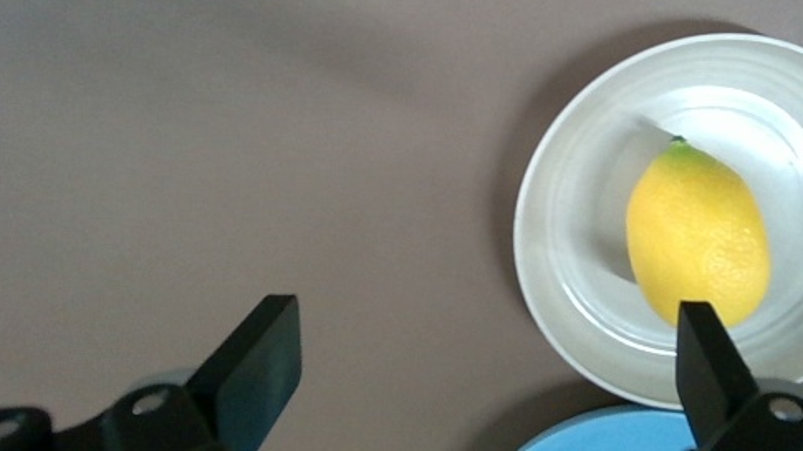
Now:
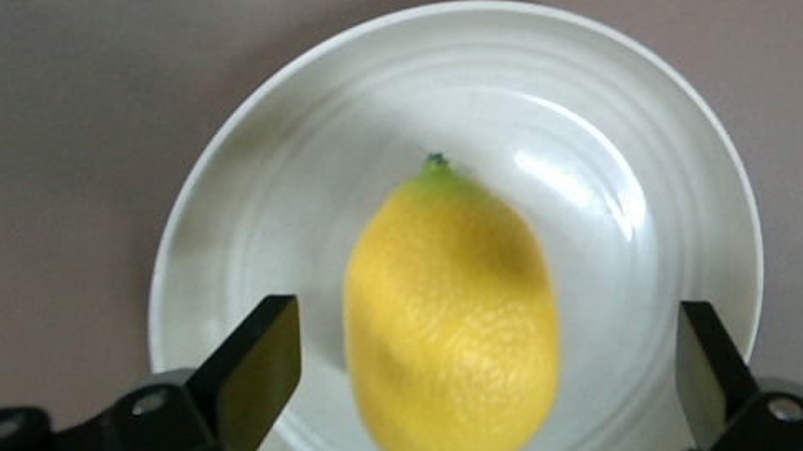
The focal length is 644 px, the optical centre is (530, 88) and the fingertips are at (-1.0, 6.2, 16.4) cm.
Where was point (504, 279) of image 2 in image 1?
[736, 214]
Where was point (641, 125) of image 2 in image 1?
out of view
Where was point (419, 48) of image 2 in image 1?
[657, 67]
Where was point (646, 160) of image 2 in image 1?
out of view
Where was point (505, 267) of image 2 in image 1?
[736, 207]
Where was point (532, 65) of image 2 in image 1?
[733, 68]
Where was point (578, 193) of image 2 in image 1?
[768, 150]
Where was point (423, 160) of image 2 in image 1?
[668, 139]
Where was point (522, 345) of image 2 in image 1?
[750, 253]
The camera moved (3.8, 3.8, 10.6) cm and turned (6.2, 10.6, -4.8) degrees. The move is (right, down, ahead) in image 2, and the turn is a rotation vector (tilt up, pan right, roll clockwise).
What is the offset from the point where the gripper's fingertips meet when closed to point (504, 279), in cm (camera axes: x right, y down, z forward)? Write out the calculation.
Same point in image 1: (736, 214)
Lens distortion: small
Corrected for the turn = (736, 214) rotated by (-6.2, -10.6, 4.8) degrees = (601, 294)
Shift in x = 601 − 504 = 97 px
Pixels from centre = 601 − 530 = 71 px
Depth = (focal length × move right − pixels from centre × move ahead) ÷ shift = (644 × 3.8 − 71 × 10.6) ÷ 97 = (2447.2 − 752.6) ÷ 97 = 1694.6 ÷ 97 = 17.5 cm
Right of the camera = (x − centre x) × depth ÷ focal length = (504 − 530) × 17.5 ÷ 644 = -0.7 cm
Down from the camera = (y − centre y) × depth ÷ focal length = (279 − 88) × 17.5 ÷ 644 = 5.2 cm
From the fingertips = (right, down, depth) − fingertips = (-0.7, 5.2, 17.5) − (-1.0, 6.2, 16.4) = (0.3, -1.0, 1.1) cm
Between the fingers? maybe
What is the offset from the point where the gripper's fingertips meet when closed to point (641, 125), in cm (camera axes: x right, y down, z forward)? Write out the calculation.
Same point in image 1: out of view, so can't triangulate
Depth ≈ 22.6 cm
Right of the camera = (x − centre x) × depth ÷ focal length = (641 − 530) × 22.6 ÷ 644 = 3.9 cm
Down from the camera = (y − centre y) × depth ÷ focal length = (125 − 88) × 22.6 ÷ 644 = 1.3 cm
From the fingertips = (right, down, depth) − fingertips = (3.9, 1.3, 22.6) − (-1.0, 6.2, 16.4) = (4.9, -4.9, 6.2) cm
Between the fingers? no
